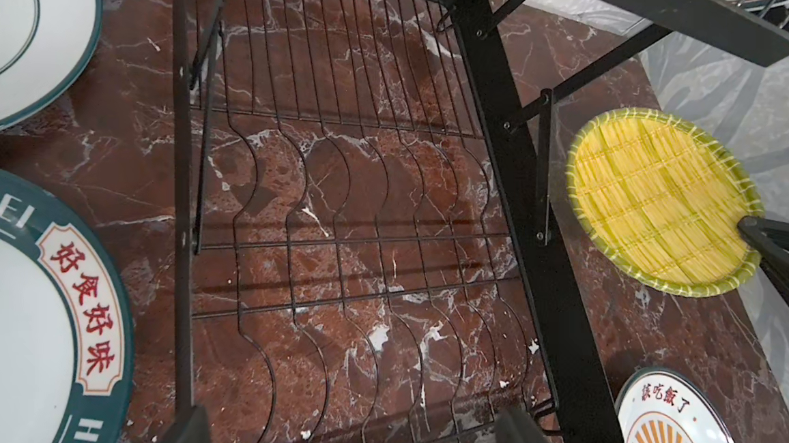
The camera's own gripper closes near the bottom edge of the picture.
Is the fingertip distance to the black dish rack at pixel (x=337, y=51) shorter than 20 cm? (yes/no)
no
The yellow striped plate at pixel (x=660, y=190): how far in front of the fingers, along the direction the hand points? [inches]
12.6 in
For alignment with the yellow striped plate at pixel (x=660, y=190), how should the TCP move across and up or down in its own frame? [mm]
right 286 mm, down 122 mm
